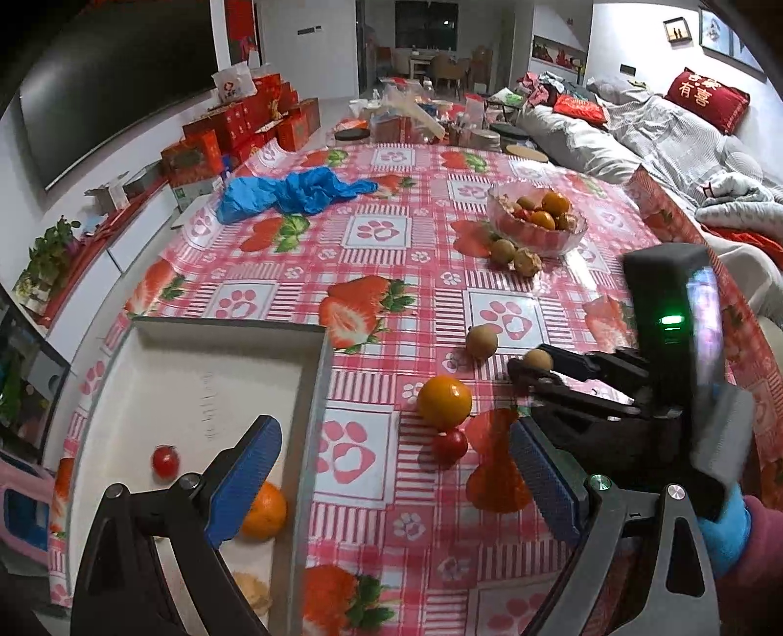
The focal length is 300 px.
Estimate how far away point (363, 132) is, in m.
0.677
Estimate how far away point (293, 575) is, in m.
0.112
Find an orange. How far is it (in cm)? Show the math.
Pixel: (444, 400)
Opposite edges: (425, 383), (463, 420)
Apparent span = sqrt((463 - 425)^2 + (420 - 383)^2) = 53 px
Actual span: about 3.4 cm
Distance = focal length * actual span / apparent span = 300 * 3.4 / 53 = 19.2 cm
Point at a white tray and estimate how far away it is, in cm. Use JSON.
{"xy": [189, 385], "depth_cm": 20.9}
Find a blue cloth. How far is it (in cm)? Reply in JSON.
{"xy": [303, 193], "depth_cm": 37.1}
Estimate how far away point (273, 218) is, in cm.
36.1
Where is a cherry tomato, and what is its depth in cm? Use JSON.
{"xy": [164, 458], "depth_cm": 15.2}
